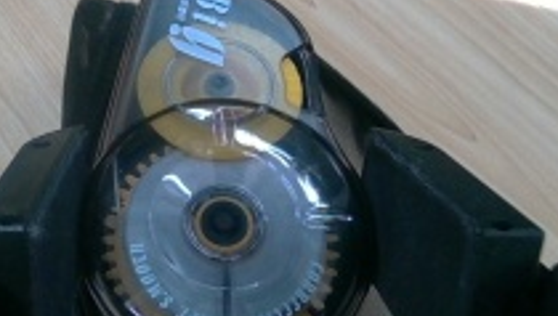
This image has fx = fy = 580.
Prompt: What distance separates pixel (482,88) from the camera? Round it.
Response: Approx. 12 in

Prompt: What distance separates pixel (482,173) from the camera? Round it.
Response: Approx. 10 in

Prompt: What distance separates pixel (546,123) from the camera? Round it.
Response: Approx. 11 in

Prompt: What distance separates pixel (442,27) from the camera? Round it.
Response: Approx. 12 in

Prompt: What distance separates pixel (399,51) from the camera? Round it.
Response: Approx. 12 in

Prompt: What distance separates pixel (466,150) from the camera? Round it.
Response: Approx. 11 in

